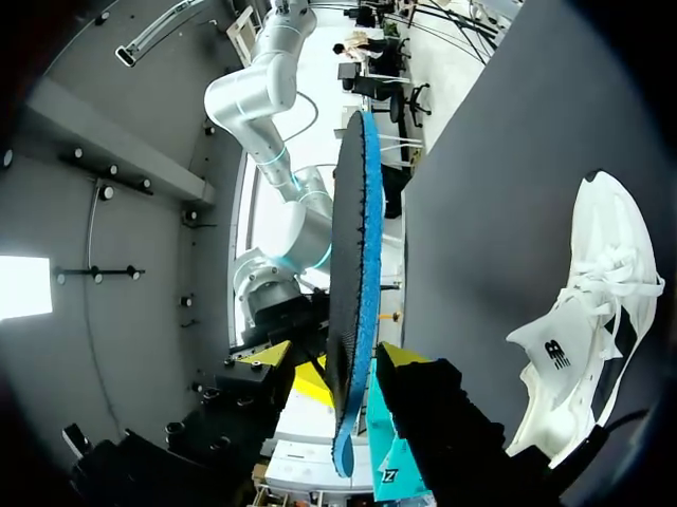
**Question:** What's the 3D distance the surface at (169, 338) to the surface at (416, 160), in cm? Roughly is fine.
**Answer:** 425 cm

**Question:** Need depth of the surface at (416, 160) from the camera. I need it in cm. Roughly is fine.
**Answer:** 284 cm

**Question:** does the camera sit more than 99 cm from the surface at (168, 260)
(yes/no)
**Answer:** yes

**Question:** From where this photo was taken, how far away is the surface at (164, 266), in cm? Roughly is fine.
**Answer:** 225 cm

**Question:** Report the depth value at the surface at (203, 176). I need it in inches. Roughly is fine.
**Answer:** 115 in

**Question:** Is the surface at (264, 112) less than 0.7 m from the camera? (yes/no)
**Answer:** yes

